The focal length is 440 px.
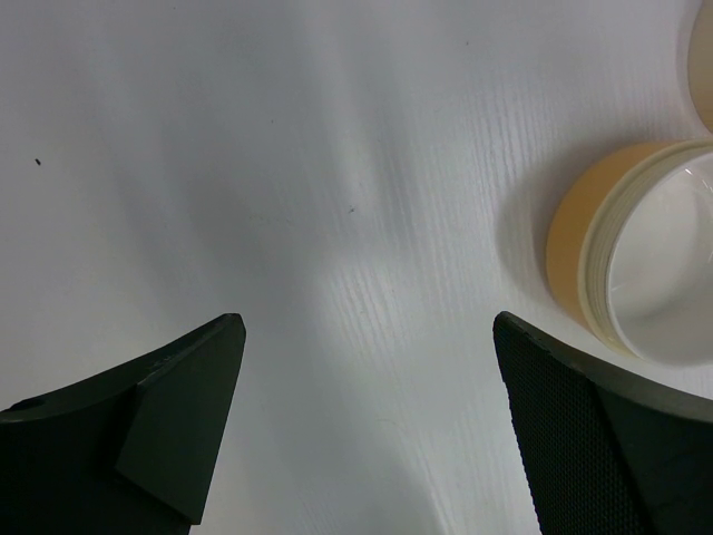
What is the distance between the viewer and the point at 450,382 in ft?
0.88

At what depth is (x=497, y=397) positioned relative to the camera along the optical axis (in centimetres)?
27.5

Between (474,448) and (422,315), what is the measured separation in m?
0.10

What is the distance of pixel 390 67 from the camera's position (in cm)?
21.2

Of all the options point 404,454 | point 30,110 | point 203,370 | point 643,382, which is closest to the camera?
point 643,382

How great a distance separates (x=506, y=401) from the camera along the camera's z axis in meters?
0.28

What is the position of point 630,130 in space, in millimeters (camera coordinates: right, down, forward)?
(147, -76, 237)

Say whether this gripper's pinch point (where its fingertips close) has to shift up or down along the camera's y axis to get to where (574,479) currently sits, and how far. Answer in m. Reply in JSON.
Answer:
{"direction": "down", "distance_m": 0.026}

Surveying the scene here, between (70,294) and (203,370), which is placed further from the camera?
(70,294)

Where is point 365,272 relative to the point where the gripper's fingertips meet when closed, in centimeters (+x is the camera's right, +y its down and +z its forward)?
(0.1, -1.7, 9.1)

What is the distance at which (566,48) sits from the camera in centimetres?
22.0

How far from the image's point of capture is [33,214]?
20.9 cm

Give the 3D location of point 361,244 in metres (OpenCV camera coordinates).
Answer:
(0.000, -0.013, 0.235)

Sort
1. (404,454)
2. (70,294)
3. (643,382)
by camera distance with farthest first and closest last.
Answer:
(404,454) → (70,294) → (643,382)

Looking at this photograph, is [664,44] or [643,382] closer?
[643,382]

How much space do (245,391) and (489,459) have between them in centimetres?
16.6

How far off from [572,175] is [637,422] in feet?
0.66

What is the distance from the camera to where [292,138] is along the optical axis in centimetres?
21.5

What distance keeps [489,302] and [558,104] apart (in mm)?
114

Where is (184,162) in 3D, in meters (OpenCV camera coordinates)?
(-0.087, -0.052, 0.212)

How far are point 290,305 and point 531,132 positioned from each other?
16.0cm

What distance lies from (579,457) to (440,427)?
19.7cm

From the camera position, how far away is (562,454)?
9.7cm

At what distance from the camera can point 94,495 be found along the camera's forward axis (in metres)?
0.07

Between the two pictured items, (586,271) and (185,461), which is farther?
(586,271)

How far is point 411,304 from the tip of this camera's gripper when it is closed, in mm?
103

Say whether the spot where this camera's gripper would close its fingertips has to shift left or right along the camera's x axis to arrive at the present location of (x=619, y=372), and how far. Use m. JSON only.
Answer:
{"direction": "right", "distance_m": 0.054}
